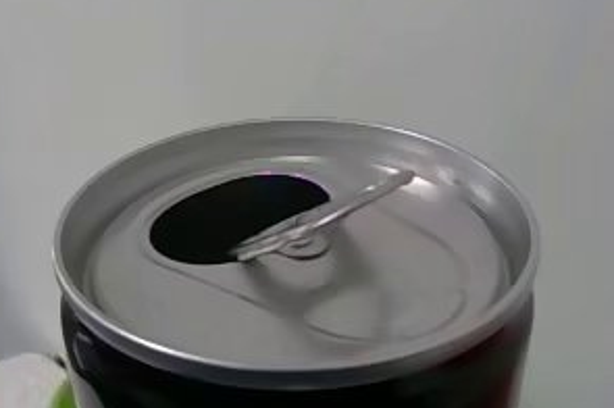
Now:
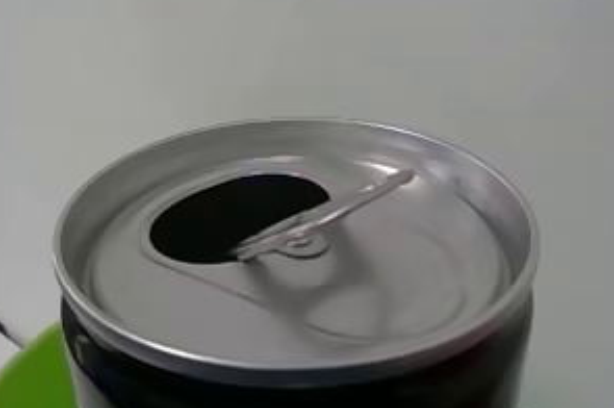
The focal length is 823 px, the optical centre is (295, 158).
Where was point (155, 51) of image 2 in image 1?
[197, 113]
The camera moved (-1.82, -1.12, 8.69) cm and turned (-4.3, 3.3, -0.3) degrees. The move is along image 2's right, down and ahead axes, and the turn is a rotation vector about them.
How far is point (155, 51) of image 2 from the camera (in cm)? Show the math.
In image 1: (197, 113)
Lens distortion: small
Without the rotation = (197, 113) rotated by (4.3, -3.3, 0.3) degrees = (148, 49)
Disparity in x = 148 - 155 = -7 px, too small to triangulate
Estimated depth ≈ 38.7 cm
